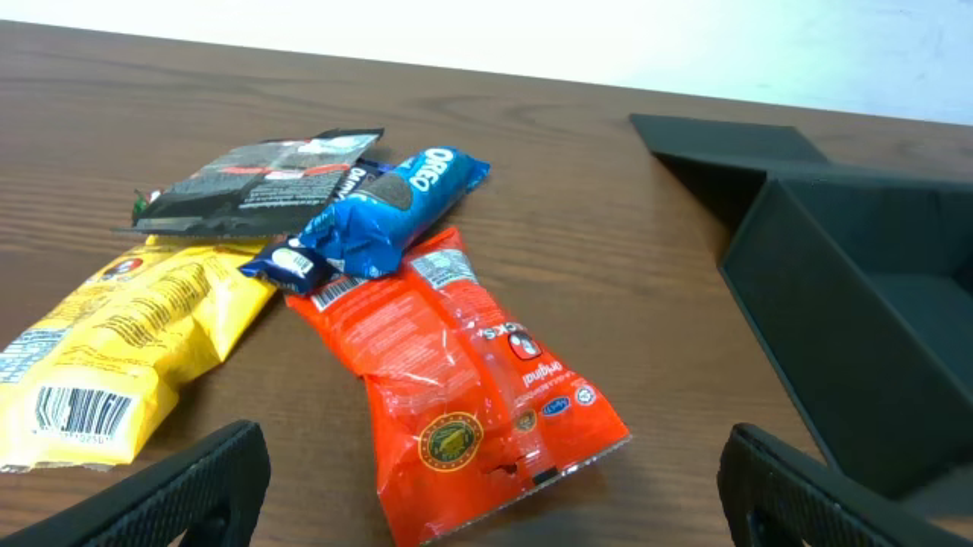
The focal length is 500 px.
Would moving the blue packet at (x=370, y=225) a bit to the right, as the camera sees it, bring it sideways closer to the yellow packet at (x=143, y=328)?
No

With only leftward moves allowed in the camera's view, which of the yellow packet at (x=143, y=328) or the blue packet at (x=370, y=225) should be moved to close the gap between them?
The blue packet

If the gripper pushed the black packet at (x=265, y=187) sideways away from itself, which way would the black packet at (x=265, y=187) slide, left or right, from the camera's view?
Left

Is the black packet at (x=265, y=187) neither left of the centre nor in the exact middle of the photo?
No

